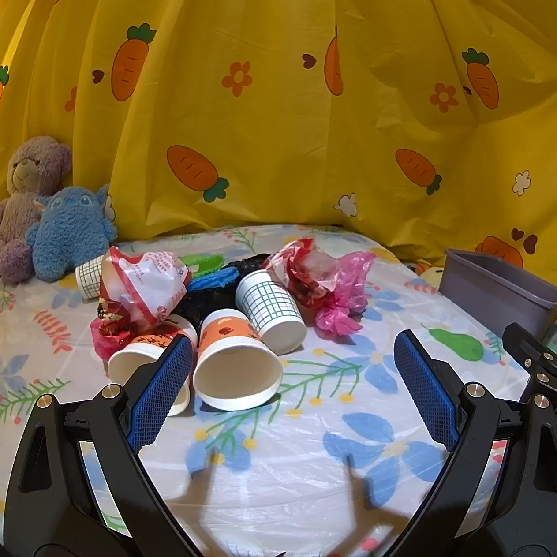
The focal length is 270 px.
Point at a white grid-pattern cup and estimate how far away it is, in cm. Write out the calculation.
Location: (263, 299)
Edge pixels: (246, 275), (297, 347)
Apparent size = √((297 − 246)² + (347 − 275)²) = 88 px
Actual size ≈ 9.6 cm
Distance from the camera = focal length × actual size / apparent size = 270 × 9.6 / 88 = 29.5 cm
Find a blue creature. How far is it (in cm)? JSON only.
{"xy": [72, 233], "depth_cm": 35.7}
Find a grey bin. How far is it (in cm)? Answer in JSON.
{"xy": [499, 293], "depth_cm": 30.4}
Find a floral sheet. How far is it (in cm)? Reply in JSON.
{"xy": [275, 488], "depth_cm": 13.9}
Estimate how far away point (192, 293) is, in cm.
26.5
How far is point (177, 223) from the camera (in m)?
0.528
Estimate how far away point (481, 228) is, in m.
0.596
